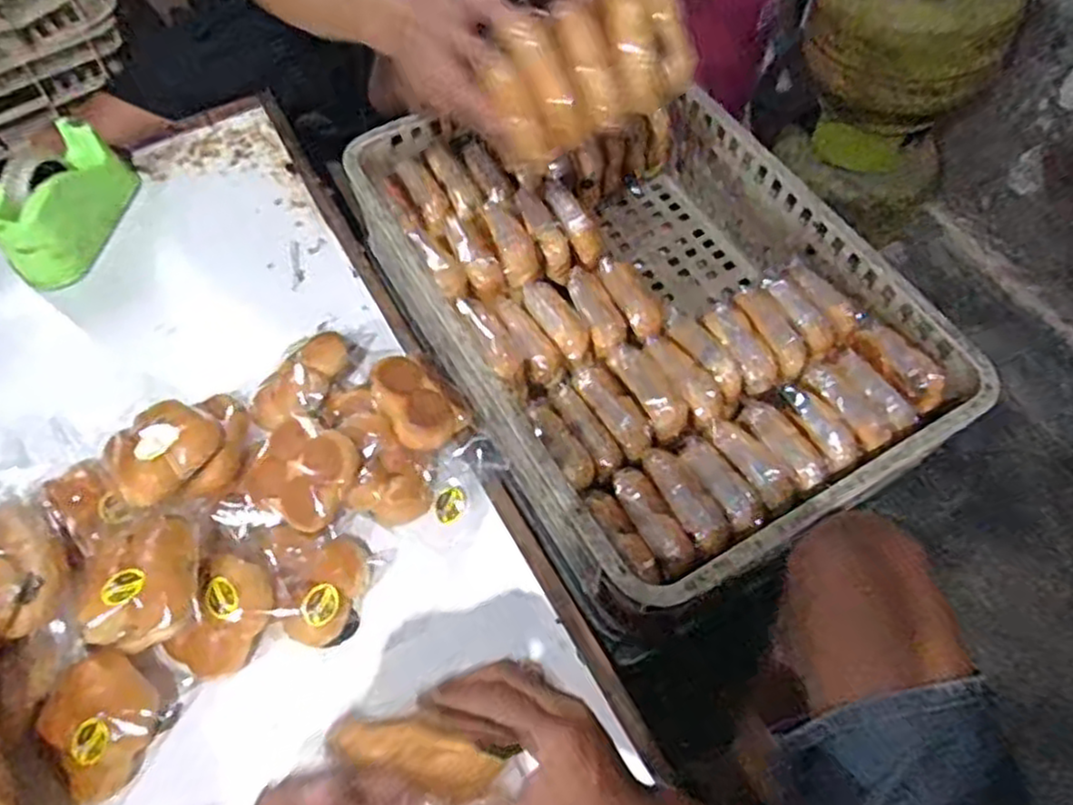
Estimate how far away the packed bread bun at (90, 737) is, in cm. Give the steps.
Edge pixels: (60, 766), (149, 680)
Actual size: about 10.9 cm
Size in pixels = sqrt((149 - 60)^2 + (766 - 680)^2) = 124 px
Focal length: about 720 px
Depth = focal length * actual size / size in pixels = 720 * 10.9 / 124 = 63.3 cm
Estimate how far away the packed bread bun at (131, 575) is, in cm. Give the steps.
Edge pixels: (139, 520), (138, 652)
Actual size: about 12.3 cm
Size in pixels = sqrt((139 - 138)^2 + (652 - 520)^2) = 132 px
Depth = focal length * actual size / size in pixels = 720 * 12.3 / 132 = 67.1 cm
